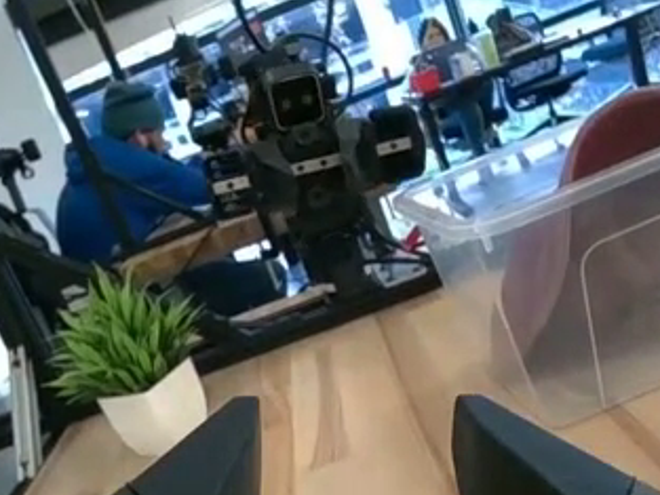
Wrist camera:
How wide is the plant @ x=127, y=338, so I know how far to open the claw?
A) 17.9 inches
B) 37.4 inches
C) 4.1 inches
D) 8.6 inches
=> C) 4.1 inches
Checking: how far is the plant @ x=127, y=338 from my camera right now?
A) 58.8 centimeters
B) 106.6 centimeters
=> A) 58.8 centimeters
